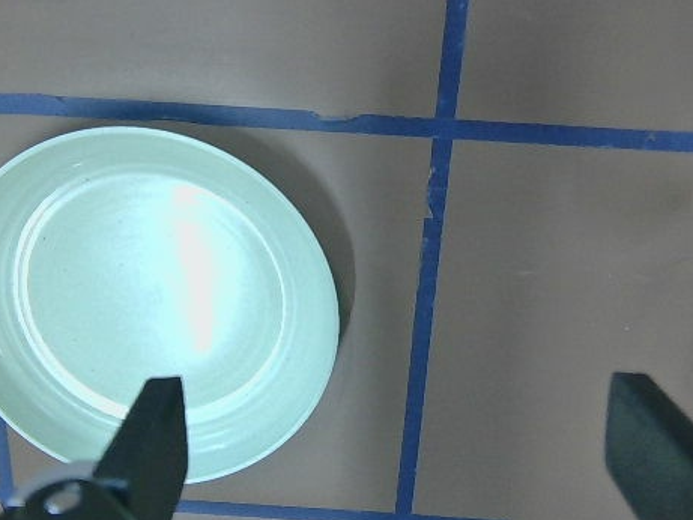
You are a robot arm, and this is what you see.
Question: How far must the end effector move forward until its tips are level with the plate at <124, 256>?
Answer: 199 mm

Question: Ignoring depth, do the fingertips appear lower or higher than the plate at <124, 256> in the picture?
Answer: Lower

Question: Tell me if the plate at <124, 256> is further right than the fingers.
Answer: No

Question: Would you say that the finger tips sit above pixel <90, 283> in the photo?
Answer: No

